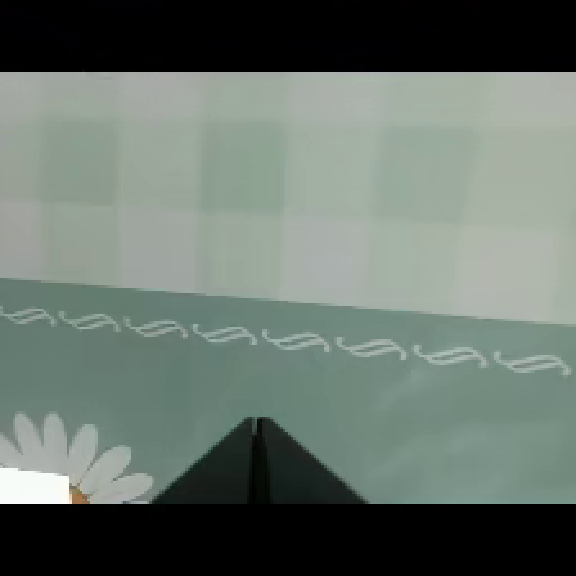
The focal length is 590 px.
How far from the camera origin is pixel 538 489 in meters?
0.29

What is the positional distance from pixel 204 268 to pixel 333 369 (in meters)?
0.08

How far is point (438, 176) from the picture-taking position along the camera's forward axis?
0.26 m

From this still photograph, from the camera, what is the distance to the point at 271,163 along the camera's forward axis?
0.27 meters

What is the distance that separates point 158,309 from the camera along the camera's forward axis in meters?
0.30

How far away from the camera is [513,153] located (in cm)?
25.2

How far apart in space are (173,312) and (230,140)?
90mm

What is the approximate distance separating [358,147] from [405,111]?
0.079 feet

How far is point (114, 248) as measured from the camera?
300 mm

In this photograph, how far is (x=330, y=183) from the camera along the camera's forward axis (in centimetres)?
27.1

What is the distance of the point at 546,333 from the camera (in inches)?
10.56

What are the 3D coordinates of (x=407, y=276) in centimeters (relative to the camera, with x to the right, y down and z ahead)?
(7.3, -2.0, 27.4)

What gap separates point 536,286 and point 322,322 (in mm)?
97

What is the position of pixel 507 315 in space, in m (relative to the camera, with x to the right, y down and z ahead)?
(0.118, -0.002, 0.269)

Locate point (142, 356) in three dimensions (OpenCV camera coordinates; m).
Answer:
(-0.057, 0.019, 0.313)

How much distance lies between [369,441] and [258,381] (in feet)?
0.21

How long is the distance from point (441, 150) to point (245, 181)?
0.290ft

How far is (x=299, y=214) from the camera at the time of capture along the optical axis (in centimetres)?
27.7
